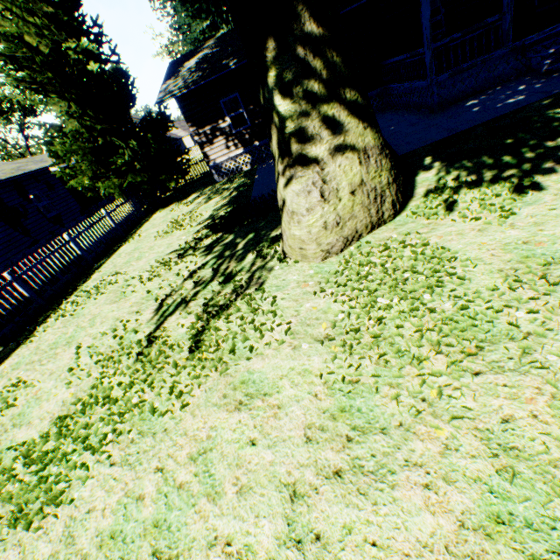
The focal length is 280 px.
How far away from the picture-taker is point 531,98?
25.5 ft

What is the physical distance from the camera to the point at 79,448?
3.58 metres

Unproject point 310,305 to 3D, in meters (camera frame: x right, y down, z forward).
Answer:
(0.45, 0.39, 4.20)

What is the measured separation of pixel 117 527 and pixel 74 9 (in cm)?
1839

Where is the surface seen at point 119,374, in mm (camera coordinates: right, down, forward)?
(-2605, 1526, 4543)

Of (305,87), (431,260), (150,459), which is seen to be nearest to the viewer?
(150,459)

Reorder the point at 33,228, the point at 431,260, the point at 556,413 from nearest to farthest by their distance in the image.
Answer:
the point at 556,413 < the point at 431,260 < the point at 33,228

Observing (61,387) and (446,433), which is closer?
(446,433)

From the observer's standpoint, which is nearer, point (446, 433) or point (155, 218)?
point (446, 433)

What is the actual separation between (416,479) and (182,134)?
3387 inches

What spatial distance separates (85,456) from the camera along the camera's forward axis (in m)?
3.50

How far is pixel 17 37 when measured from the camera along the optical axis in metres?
11.7

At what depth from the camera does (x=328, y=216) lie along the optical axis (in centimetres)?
480

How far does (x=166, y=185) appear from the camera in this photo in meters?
16.1

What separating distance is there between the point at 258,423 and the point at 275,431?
8.9 inches

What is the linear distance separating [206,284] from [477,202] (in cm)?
529

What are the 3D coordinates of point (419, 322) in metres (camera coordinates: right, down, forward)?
(1.56, 0.48, 3.14)

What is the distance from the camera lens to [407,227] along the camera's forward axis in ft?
16.1

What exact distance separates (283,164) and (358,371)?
3.72 m

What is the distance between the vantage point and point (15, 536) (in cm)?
298

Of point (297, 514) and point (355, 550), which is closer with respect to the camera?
point (355, 550)

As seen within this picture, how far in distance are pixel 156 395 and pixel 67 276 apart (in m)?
9.09

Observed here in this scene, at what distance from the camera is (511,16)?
9.08 metres
